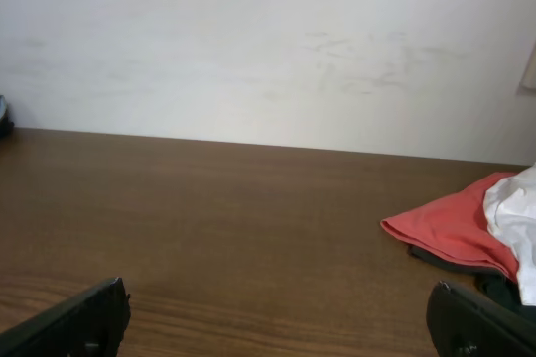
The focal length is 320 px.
Going 500 mm along the direction the fingers point: short of the red garment at (443, 227) still? Reply YES or NO.
NO.
In which direction and by how much should the end effector translate sideways to align with the red garment at (443, 227)?
It's 203 mm right.
